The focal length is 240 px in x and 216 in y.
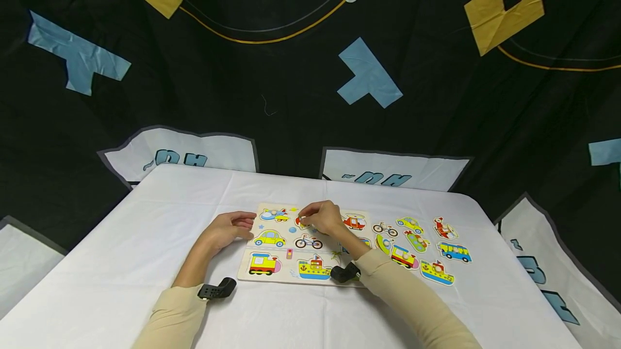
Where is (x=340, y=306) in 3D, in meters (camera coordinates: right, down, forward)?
(0.045, 0.282, 0.450)

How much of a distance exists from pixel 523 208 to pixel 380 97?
0.46m

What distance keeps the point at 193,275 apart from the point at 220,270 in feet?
0.28

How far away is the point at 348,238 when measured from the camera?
46.5 cm

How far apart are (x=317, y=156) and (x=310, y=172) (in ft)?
0.27

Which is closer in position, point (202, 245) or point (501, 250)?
point (202, 245)

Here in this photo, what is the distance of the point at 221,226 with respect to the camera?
47.7 centimetres

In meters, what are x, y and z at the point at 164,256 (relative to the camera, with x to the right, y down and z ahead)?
(-0.315, 0.189, 0.485)

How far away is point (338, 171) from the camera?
2.365 ft

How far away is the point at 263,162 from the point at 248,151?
0.186 ft

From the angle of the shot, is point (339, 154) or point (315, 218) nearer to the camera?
point (315, 218)

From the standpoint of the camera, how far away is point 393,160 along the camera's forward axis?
676 millimetres

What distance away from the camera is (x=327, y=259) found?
0.52m

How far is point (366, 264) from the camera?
42.0cm

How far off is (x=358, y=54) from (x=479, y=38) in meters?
0.23

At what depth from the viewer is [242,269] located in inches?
18.84

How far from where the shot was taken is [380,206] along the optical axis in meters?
0.68

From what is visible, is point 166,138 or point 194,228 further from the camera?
point 166,138

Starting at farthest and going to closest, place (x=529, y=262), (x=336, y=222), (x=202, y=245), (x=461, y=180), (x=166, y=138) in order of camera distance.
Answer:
(x=461, y=180)
(x=166, y=138)
(x=529, y=262)
(x=336, y=222)
(x=202, y=245)

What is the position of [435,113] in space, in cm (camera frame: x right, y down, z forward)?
(28.3, -16.0, 56.2)

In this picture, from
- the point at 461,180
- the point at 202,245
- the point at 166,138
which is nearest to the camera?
the point at 202,245

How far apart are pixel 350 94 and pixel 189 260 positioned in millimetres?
486

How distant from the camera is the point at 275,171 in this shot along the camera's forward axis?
0.72 m
